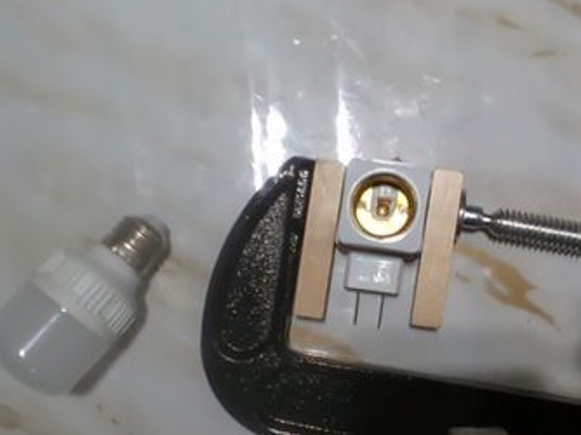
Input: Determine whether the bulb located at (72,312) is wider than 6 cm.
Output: no
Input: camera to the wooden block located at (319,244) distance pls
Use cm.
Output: 37.2 cm
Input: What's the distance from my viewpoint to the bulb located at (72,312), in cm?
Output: 34.7 cm
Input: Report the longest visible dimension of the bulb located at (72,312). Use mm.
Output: 97 mm
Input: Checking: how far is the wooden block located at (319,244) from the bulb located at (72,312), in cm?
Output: 11.5 cm
